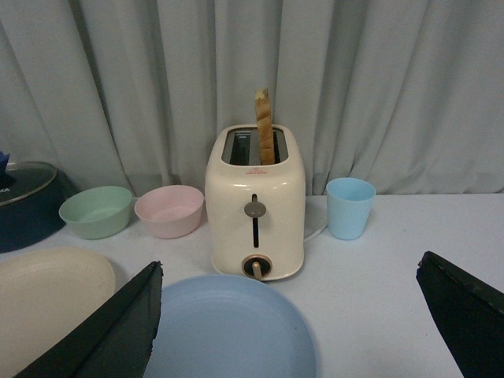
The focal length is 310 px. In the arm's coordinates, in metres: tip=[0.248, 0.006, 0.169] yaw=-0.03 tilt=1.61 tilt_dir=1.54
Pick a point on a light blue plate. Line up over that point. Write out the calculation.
Light blue plate: at (229, 331)
Spot straight below the gripper: below the image
Offset right in the image ≈ -0.043 m
Offset up in the image ≈ 0.168 m
Image right, in the arm's axes = (cos(yaw), sin(yaw)) = (cos(-0.03), sin(-0.03)) = (1.000, -0.030)
Image up, in the arm's axes = (-sin(yaw), cos(yaw)) = (0.030, 1.000)
Move = offset right · image right + offset up · image up = -0.043 · (1.000, -0.030) + 0.168 · (0.030, 1.000) = (-0.038, 0.169) m
New position = tip + move = (0.248, 0.006) + (-0.038, 0.169) = (0.210, 0.175) m
Length of the move = √((-0.038)² + 0.169²) = 0.173 m
Already lined up (within 0.02 m)? 0.173 ≥ 0.02, so no
